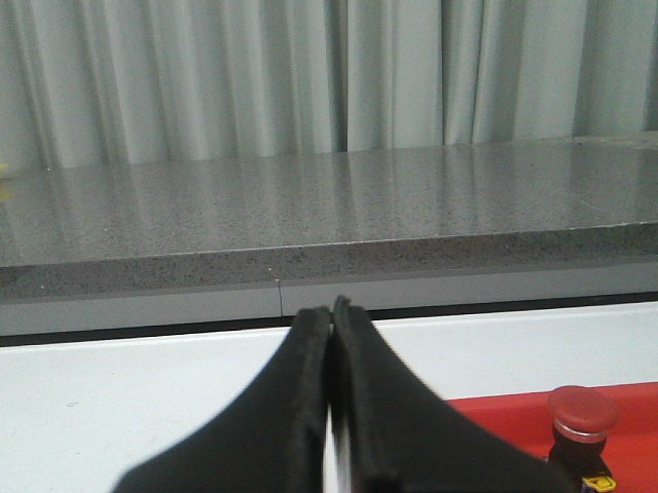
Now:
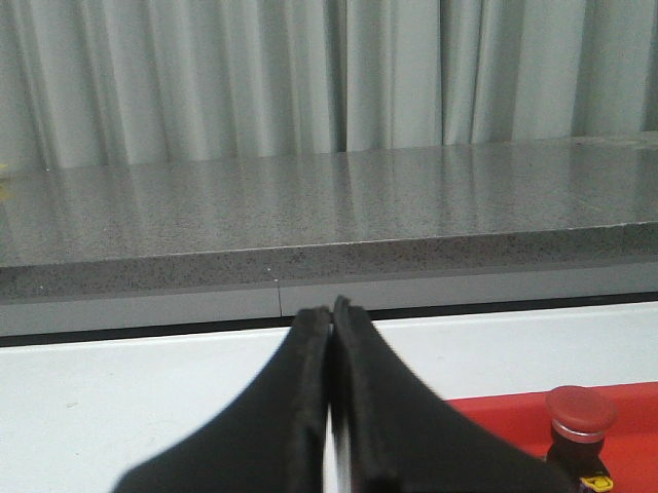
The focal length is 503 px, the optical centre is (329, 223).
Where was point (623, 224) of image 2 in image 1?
[624, 224]
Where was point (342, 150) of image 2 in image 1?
[343, 150]
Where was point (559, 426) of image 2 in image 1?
[561, 426]
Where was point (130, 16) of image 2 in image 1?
[130, 16]
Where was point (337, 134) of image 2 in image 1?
[338, 133]
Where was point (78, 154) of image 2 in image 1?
[79, 154]
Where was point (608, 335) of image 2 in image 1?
[609, 335]
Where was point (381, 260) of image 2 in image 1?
[382, 260]
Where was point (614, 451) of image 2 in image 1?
[616, 451]
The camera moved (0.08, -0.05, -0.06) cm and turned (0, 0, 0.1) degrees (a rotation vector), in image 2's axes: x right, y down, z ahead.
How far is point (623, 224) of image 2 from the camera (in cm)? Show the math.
Match in image 1: (624, 224)
Lens distortion: small
Corrected for the turn = (624, 224) rotated by (0, 0, -0.1) degrees = (624, 223)
Disparity in x = 624 - 623 = 1 px, too small to triangulate
Estimated depth ≈ 54.3 cm
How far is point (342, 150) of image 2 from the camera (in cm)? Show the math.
Match in image 1: (343, 150)
Lens distortion: small
Corrected for the turn = (343, 150) rotated by (0, 0, -0.1) degrees = (343, 150)
Disparity in x = 343 - 342 = 1 px, too small to triangulate
Estimated depth ≈ 105.8 cm
